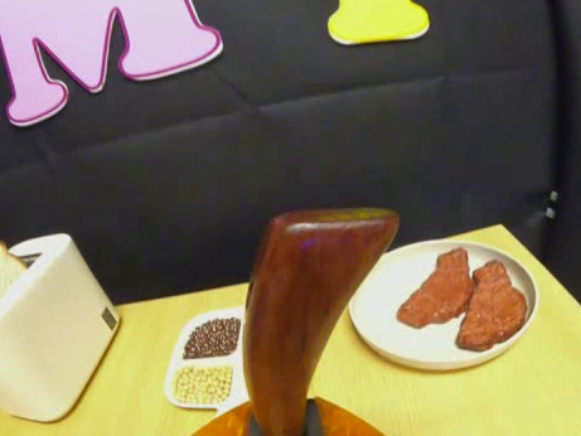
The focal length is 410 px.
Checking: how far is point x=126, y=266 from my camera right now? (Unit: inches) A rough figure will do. I'd estimate 25in.
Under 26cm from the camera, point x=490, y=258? no
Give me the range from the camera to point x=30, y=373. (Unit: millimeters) Its depth is about 318mm.
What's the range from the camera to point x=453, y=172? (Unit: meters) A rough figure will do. 0.62m or so.
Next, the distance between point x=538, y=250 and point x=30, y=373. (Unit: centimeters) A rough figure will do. It's about 90cm.
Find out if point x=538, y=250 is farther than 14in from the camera yes
